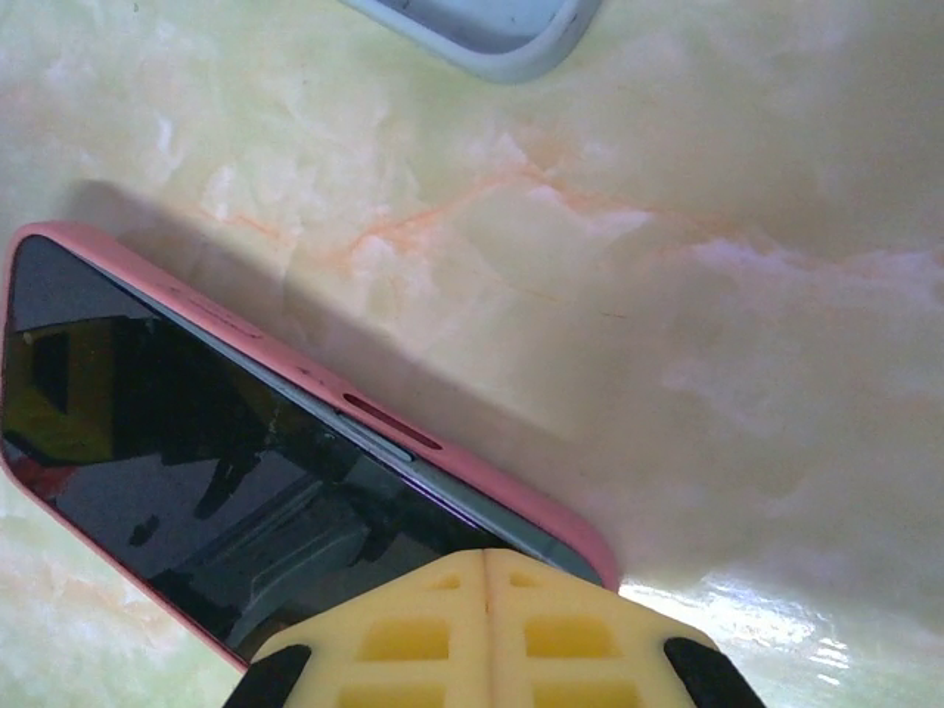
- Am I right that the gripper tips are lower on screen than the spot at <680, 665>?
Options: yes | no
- no
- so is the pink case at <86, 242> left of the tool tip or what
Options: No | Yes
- Yes
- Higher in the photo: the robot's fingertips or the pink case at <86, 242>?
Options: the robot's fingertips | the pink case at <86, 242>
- the pink case at <86, 242>
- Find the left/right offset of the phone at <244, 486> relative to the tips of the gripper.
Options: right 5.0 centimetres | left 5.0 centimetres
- left 5.0 centimetres
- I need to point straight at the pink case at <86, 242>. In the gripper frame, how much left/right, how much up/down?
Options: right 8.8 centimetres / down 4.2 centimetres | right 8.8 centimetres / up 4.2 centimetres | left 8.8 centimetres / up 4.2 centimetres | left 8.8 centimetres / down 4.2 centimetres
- left 8.8 centimetres / up 4.2 centimetres
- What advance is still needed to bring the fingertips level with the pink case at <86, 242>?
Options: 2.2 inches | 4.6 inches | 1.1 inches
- 2.2 inches
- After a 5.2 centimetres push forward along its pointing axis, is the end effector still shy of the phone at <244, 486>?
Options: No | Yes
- No
